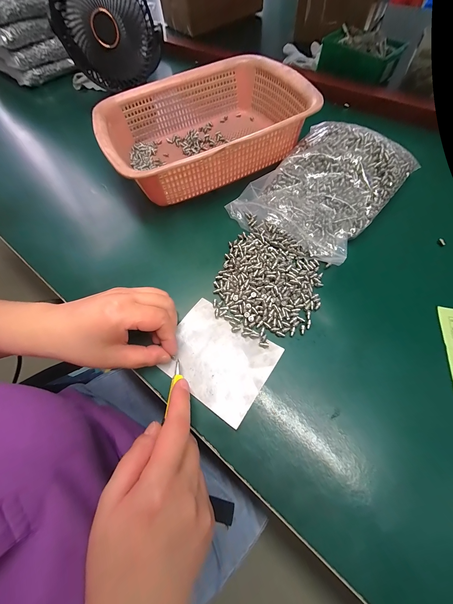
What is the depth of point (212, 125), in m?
0.308
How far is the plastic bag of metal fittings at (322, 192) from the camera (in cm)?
30.1
